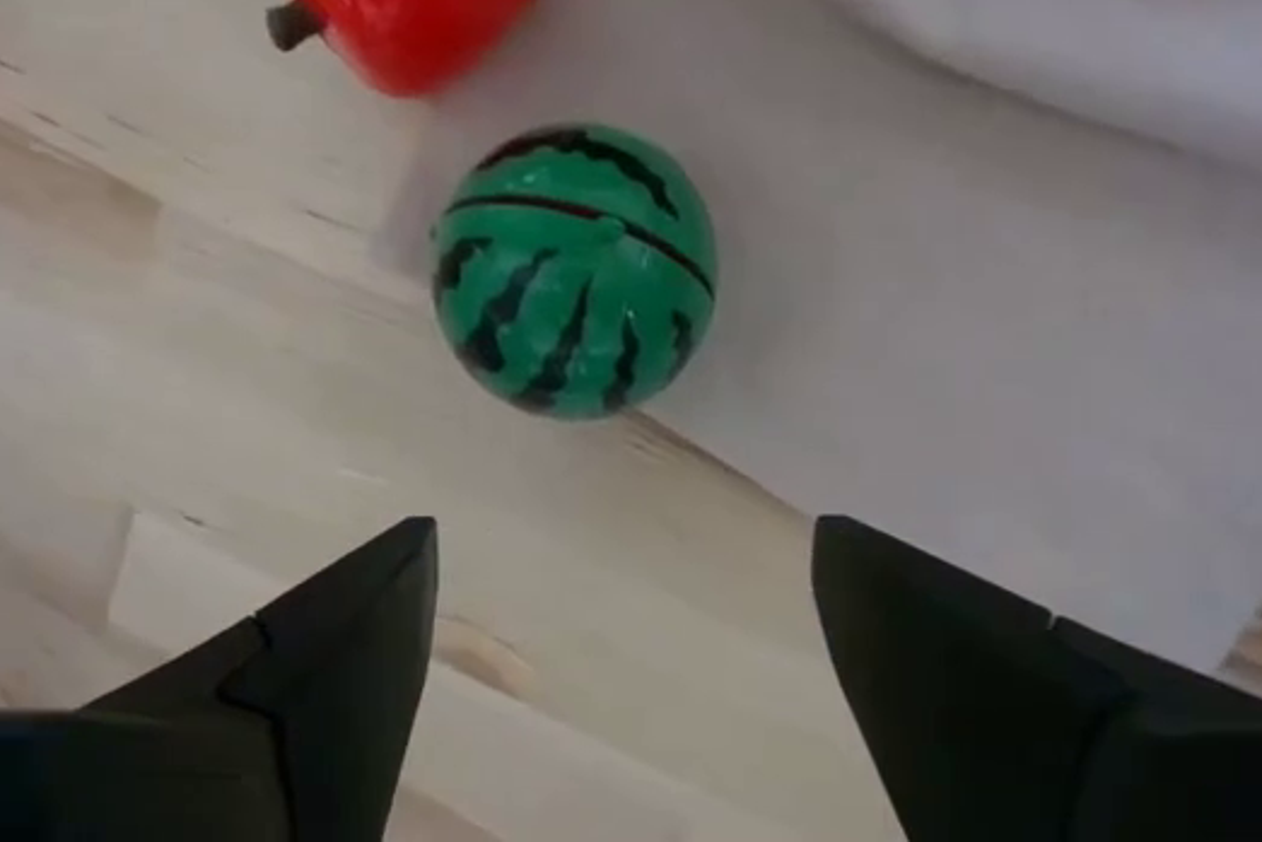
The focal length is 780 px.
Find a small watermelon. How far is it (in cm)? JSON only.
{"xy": [575, 271], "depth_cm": 14.7}
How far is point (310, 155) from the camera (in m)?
0.222
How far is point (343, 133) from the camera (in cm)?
21.9
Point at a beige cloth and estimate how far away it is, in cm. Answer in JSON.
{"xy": [1053, 336], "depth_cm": 18.0}
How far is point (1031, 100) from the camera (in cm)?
17.0
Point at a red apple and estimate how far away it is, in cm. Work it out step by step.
Position in the image: (413, 20)
Endpoints: (271, 36), (503, 36)
Size in the image = 503 - 271 = 232 px
Physical size ≈ 5.2 cm
Depth = focal length * physical size / size in the image = 780 * 5.2 / 232 = 17.5 cm
